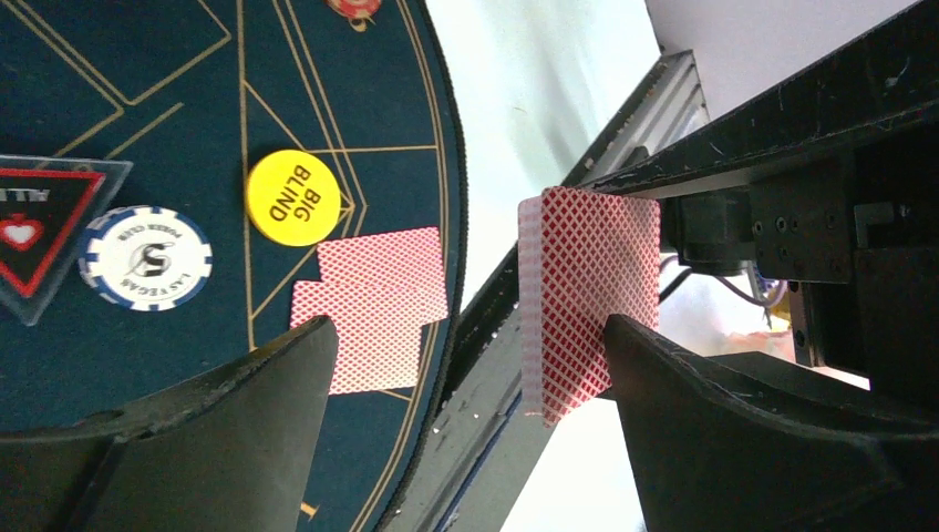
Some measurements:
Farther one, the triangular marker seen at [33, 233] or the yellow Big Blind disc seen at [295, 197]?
the yellow Big Blind disc
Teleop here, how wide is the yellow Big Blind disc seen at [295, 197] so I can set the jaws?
5.1 cm
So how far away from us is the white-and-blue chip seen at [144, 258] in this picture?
18.0 cm
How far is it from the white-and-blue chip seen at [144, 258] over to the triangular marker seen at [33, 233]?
3.9 cm
